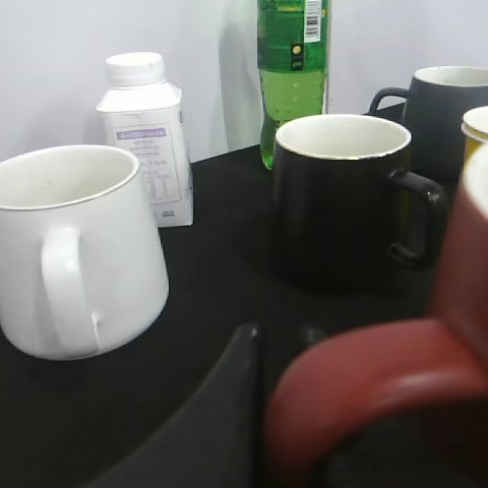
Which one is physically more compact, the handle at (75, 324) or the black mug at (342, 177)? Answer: handle
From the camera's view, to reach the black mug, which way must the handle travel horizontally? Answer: right
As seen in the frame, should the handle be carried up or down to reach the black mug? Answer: up
